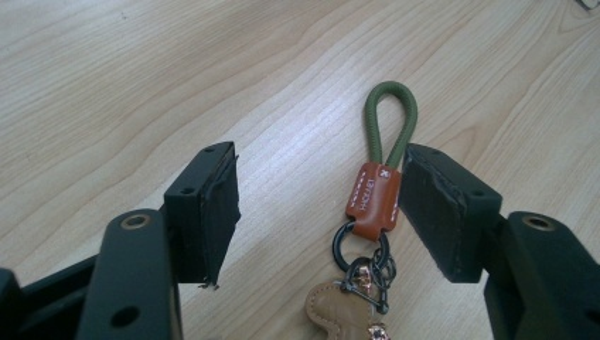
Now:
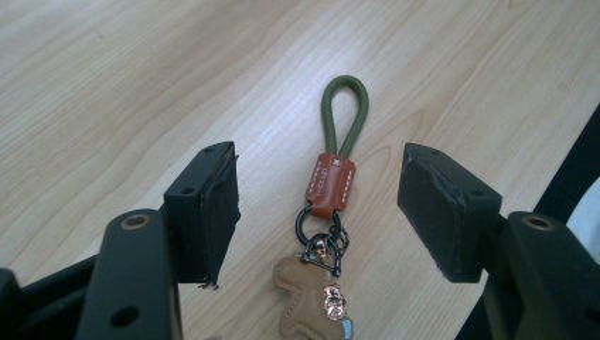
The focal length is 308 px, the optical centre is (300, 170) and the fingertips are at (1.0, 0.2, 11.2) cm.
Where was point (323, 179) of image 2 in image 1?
[368, 192]
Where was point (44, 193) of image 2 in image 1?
[30, 180]
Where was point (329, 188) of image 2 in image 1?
[375, 203]
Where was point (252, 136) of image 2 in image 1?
[285, 138]
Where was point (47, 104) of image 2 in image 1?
[51, 80]
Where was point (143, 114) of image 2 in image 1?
[161, 101]
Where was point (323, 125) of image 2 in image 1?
[366, 132]
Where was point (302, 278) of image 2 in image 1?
[342, 312]
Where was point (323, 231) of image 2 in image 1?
[366, 255]
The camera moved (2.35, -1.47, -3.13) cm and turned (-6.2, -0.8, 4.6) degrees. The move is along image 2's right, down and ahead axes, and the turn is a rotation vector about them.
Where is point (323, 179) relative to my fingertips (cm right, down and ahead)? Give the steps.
In image 1: (368, 192)
Lens distortion: small
Without the rotation = (368, 192) rotated by (6.2, 0.8, -4.6) degrees = (373, 153)
Disparity in x = 373 − 323 = 50 px
Pixels from centre = 373 − 300 = 73 px
Depth = (focal length × move right − pixels from centre × move ahead) ÷ disparity = (308 × 2.35 − 73 × (-3.13)) ÷ 50 = (723.8 − (-228.49)) ÷ 50 = 952.29 ÷ 50 = 19.0 cm
Right of the camera = (x − centre x) × depth ÷ focal length = (323 − 300) × 19.0 ÷ 308 = 1.4 cm
Down from the camera = (y − centre y) × depth ÷ focal length = (179 − 170) × 19.0 ÷ 308 = 0.6 cm
Offset = (right, down, depth) − fingertips = (1.4, 0.6, 19.0) − (1.0, 0.2, 11.2) = (0.4, 0.4, 7.8) cm
Between the fingers? no
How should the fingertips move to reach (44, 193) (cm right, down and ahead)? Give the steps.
In image 1: (30, 180)
Lens distortion: small
Without the rotation = (30, 180) rotated by (6.2, 0.8, -4.6) degrees = (38, 168)
Disparity in y = 168 − 193 = -25 px
Pixels from centre = 168 − 170 = -2 px
Depth = (focal length × move down − pixels from centre × move ahead) ÷ disparity = (308 × (-1.47) − (-2) × (-3.13)) ÷ (-25) = (-452.76 − 6.26) ÷ (-25) = -459.02 ÷ (-25) = 18.4 cm
Right of the camera = (x − centre x) × depth ÷ focal length = (44 − 300) × 18.4 ÷ 308 = -15.3 cm
Down from the camera = (y − centre y) × depth ÷ focal length = (193 − 170) × 18.4 ÷ 308 = 1.4 cm
Offset = (right, down, depth) − fingertips = (-15.3, 1.4, 18.4) − (1.0, 0.2, 11.2) = (-16.3, 1.2, 7.2) cm
Between the fingers? no
